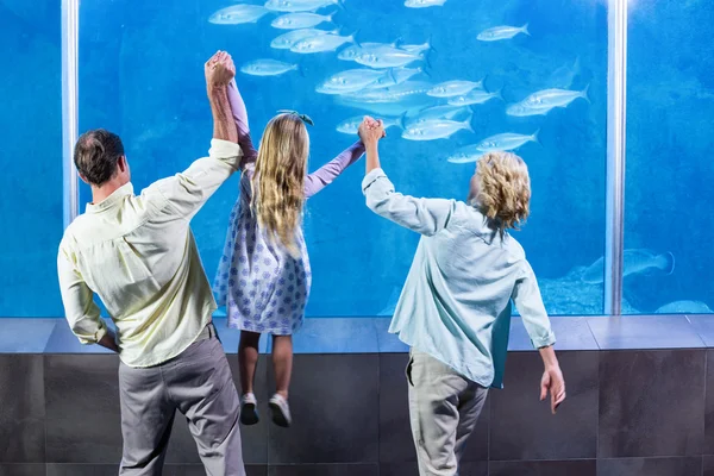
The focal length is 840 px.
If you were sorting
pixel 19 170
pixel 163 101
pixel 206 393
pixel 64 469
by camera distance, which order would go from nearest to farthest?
pixel 206 393, pixel 64 469, pixel 19 170, pixel 163 101

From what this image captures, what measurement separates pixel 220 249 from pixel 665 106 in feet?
10.6

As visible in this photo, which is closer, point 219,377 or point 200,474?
point 219,377

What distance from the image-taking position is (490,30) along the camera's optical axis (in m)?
5.87

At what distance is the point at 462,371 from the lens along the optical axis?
281 cm

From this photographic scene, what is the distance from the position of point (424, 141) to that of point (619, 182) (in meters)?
1.82

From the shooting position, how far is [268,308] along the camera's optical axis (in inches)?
120

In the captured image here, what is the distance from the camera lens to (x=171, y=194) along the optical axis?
2.60 m

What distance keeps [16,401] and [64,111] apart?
173 centimetres

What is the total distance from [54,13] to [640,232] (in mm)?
4580

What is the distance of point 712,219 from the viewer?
7.53 metres

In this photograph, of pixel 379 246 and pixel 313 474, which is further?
pixel 379 246

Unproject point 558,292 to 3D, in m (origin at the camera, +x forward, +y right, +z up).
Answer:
(6.71, 1.62, -0.43)

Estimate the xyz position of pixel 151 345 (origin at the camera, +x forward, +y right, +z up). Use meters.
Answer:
(2.68, -0.66, -0.35)

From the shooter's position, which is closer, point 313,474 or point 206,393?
point 206,393

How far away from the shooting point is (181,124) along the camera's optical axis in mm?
6227

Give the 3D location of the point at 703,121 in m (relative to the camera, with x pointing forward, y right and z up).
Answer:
(5.68, 2.35, 0.79)

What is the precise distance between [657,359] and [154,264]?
2411 mm

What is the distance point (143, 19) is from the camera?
5.74 meters

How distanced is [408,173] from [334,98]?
0.77 meters

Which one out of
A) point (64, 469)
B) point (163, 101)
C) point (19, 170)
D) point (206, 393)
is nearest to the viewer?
point (206, 393)

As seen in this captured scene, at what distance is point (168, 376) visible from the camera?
2.70m

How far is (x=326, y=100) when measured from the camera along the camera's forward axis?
6145mm
